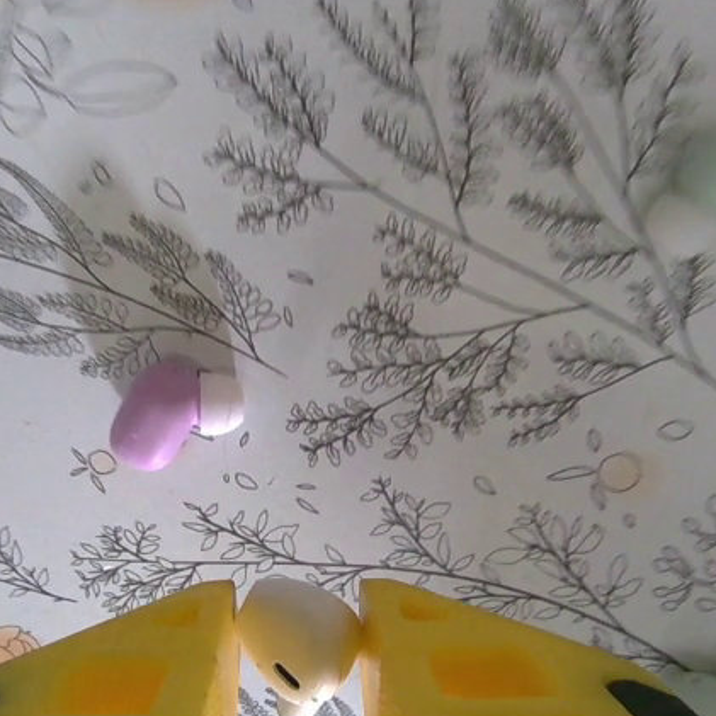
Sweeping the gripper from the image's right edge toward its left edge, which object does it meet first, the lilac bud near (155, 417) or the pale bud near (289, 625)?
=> The pale bud.
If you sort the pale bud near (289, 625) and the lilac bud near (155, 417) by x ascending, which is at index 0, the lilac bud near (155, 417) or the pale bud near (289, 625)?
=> The lilac bud.
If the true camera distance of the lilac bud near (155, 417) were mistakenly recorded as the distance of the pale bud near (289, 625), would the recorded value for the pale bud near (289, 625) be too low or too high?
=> Too high.
